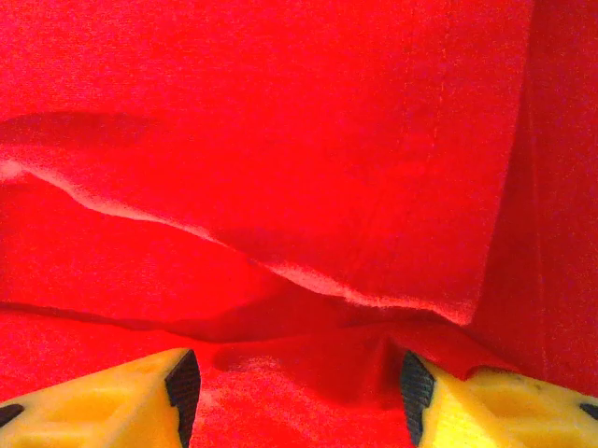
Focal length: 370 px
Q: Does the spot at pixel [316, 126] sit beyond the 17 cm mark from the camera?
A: Nope
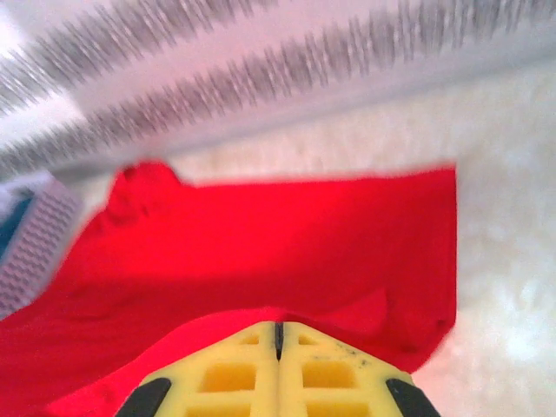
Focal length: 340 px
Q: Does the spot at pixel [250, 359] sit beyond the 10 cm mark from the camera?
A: Nope
